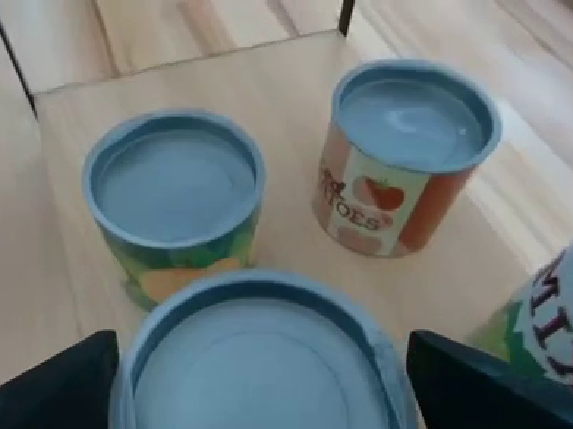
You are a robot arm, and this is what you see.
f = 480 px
wondering how long the small can at x=415, y=126 is
Use mm. Reply in plain English.
=> Around 85 millimeters, longest side.
What's the camera depth reading for the small can at x=415, y=126? Use mm. Reply in plain English.
=> It's 191 millimeters away.
How wide is the small can at x=415, y=126 where the fingers would close on it? Use mm. Reply in plain English.
=> 60 millimeters or so.
